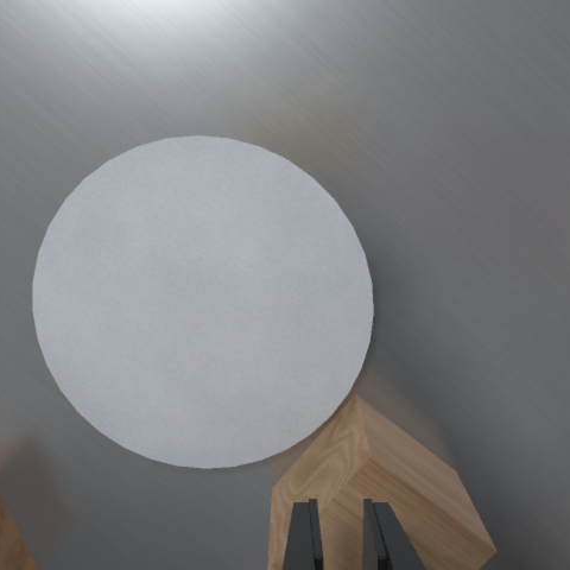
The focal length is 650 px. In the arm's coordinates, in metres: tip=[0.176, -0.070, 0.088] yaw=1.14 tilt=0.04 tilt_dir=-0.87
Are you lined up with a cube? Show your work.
Cube: pixel (380, 474)
Where the gripper would land: (323, 408)
Gap right in the picture: about 0.011 m
Gap up in the picture: about -0.002 m
Picture right, in the arm's axes = (cos(yaw), sin(yaw)) = (cos(1.14), sin(1.14)) = (0.418, 0.909)
Picture up, in the arm's axes = (-sin(yaw), cos(yaw)) = (-0.909, 0.418)
Move = gap right * picture right + gap up * picture up = 0.011 * (0.418, 0.909) + (-0.002) * (-0.909, 0.418) = (0.006, 0.009) m
New position = tip + move = (0.176, -0.070) + (0.006, 0.009) = (0.182, -0.061) m
Length of the move = sqrt(0.006^2 + 0.009^2) = 0.011 m
Lined up (within 0.02 m)? 0.011 < 0.02, so yes
